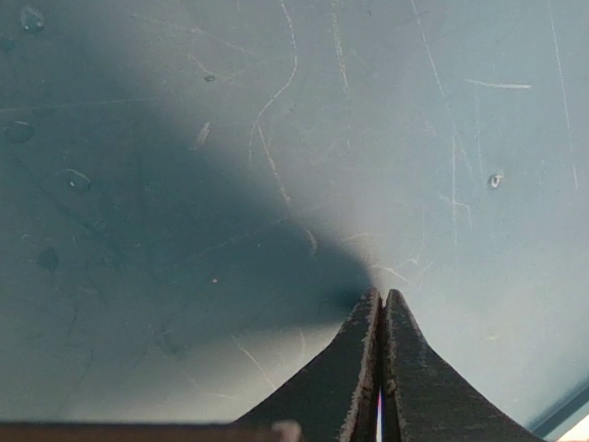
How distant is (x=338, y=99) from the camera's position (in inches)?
4.86

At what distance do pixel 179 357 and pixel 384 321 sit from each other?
0.129 feet

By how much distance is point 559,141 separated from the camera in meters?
0.16

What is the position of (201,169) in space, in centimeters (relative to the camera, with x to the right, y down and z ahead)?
(-1.5, -0.9, 11.5)

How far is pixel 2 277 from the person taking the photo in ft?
0.35

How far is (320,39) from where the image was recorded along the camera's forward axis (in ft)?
0.38

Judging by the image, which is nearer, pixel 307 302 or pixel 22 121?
pixel 22 121

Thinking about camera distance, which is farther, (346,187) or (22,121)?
(346,187)

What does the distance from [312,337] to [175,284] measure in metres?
0.04

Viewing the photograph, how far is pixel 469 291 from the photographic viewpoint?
0.17 m

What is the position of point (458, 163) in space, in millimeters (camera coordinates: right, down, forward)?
(37, -13, 147)

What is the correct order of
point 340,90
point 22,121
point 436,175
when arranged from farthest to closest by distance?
point 436,175
point 340,90
point 22,121

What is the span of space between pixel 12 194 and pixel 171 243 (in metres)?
0.03

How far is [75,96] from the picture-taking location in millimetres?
100

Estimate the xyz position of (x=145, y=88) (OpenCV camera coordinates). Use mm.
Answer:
(-22, -20, 104)

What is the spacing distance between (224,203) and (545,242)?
10.2 centimetres

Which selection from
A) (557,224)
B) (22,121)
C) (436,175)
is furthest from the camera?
(557,224)

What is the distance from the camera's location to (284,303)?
0.450 ft

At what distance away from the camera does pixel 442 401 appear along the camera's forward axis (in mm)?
87

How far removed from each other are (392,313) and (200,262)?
0.126 feet

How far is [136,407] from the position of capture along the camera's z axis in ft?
0.42

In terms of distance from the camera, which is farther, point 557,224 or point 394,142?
point 557,224

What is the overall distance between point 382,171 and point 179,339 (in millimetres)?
52
